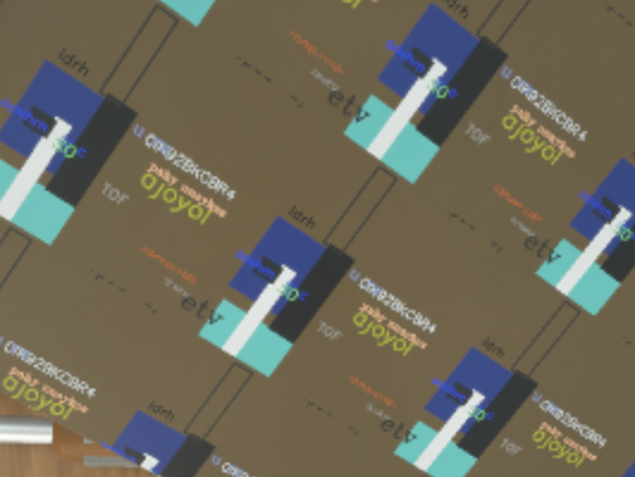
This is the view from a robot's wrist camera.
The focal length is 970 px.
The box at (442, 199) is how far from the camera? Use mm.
It's roughly 240 millimeters from the lens.

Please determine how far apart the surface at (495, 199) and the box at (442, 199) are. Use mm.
roughly 13 millimeters

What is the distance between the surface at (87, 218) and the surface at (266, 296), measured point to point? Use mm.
About 46 millimeters, straight-line.

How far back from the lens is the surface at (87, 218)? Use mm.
Somewhere near 235 millimeters.

